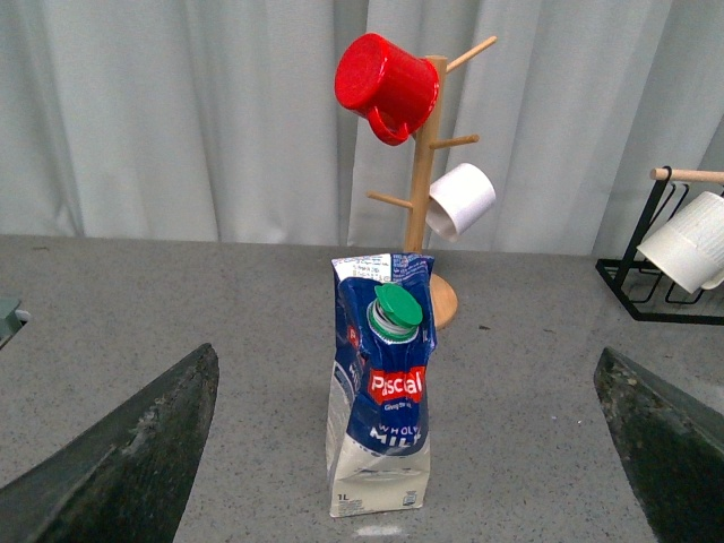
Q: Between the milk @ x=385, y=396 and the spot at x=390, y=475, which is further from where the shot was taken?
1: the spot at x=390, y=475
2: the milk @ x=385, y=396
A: 1
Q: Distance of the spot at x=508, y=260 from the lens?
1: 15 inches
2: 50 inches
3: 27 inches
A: 3
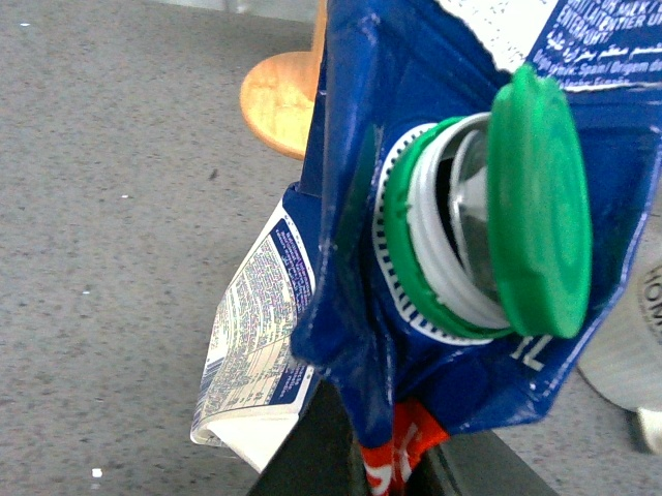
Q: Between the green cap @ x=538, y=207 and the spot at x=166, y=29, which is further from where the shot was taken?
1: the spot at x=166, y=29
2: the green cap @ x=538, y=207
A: 1
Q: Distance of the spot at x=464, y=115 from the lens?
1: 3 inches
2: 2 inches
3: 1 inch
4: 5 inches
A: 1
